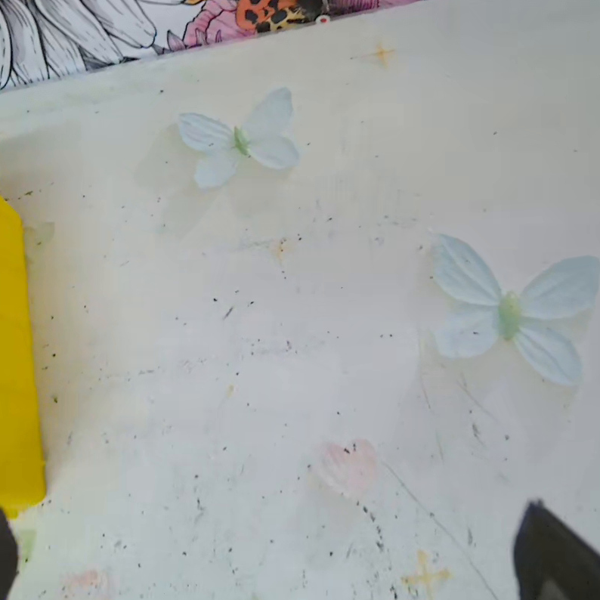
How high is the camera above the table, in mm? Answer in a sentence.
It's 333 mm up.

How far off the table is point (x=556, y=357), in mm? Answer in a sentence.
It's 0 mm up.

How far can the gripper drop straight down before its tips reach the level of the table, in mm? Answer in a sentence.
I'd estimate 227 mm.

